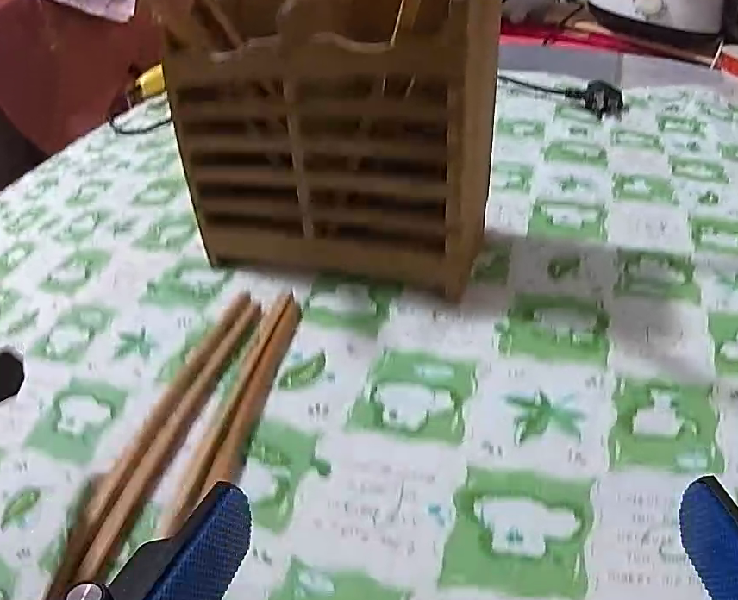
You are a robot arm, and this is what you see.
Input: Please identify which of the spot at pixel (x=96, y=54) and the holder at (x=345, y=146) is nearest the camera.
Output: the holder at (x=345, y=146)
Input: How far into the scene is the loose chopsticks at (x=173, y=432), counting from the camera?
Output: around 0.192 m
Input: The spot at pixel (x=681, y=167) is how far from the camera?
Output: around 0.322 m
